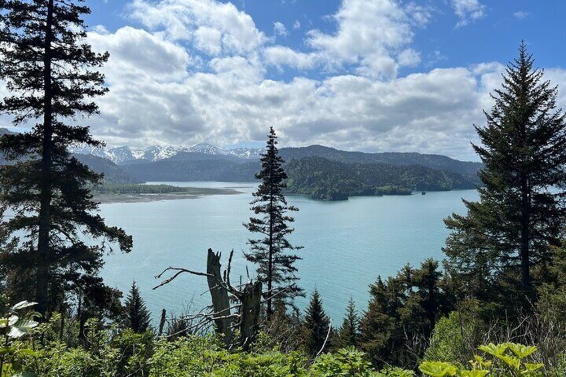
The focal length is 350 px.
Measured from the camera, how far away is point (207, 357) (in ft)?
11.5

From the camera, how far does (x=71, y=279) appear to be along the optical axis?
10008 mm

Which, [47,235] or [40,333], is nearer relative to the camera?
[40,333]

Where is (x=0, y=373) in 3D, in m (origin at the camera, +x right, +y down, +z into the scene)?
(-1.47, 0.96, 1.81)

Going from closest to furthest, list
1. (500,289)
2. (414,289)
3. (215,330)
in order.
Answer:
(215,330) < (500,289) < (414,289)

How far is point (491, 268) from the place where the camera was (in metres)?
14.1

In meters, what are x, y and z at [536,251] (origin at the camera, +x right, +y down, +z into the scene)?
(9.62, 2.41, 13.24)

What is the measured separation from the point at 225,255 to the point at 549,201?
115 feet

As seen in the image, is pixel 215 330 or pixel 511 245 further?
pixel 511 245

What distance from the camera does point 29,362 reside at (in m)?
3.28

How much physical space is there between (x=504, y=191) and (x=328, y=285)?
24.5 meters

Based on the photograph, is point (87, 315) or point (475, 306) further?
point (475, 306)

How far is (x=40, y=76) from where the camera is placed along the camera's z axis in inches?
380

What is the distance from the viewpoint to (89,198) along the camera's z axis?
10.7 meters

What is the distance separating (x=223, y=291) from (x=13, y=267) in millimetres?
7697

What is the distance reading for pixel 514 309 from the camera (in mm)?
12039

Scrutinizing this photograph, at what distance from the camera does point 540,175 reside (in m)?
12.5

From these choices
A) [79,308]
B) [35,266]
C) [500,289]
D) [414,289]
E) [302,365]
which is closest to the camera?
[302,365]

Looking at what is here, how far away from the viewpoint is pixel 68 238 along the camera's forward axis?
1021 centimetres

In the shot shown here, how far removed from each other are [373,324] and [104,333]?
70.6ft

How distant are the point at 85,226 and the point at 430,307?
1847 cm

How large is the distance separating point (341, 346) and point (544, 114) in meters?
17.3

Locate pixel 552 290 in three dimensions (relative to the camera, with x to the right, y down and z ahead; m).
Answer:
(8.50, 3.21, 10.98)
